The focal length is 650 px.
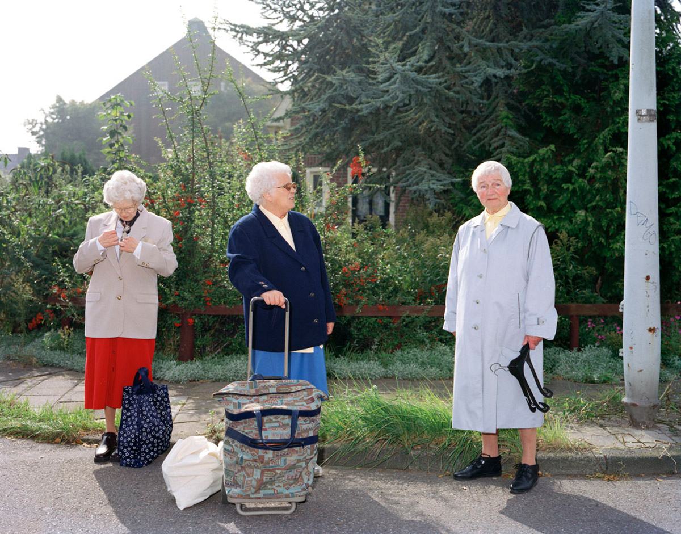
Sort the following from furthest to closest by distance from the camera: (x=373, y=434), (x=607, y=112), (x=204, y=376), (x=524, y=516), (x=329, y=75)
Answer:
1. (x=329, y=75)
2. (x=607, y=112)
3. (x=204, y=376)
4. (x=373, y=434)
5. (x=524, y=516)

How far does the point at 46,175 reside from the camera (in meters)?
11.0

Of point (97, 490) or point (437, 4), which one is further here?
point (437, 4)

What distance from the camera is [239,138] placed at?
8.34m

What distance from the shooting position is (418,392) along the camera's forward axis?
562 cm

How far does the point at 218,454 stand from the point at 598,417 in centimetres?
317

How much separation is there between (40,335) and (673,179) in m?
8.90

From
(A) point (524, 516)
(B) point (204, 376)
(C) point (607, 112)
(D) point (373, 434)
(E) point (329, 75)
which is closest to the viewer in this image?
(A) point (524, 516)

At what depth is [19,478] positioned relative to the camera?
4.29 m

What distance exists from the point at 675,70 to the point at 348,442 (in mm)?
7724

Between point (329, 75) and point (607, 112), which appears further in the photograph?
point (329, 75)

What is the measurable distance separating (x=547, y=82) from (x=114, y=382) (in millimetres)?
8424

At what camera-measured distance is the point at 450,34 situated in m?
10.7

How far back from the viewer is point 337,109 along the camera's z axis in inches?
448

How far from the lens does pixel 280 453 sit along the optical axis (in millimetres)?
3477

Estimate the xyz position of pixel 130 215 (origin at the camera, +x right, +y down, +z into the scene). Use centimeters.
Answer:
(-150, -37, 467)

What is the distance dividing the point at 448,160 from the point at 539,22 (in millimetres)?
2802

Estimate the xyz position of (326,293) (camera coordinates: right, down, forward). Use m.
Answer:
(-0.10, 0.18, 4.35)

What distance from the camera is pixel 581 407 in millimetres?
5445

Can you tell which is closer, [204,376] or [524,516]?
[524,516]

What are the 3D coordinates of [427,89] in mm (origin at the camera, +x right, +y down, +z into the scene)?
(1358, -2779, 10234)

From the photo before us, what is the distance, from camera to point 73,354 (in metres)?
7.84

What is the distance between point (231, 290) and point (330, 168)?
670 centimetres
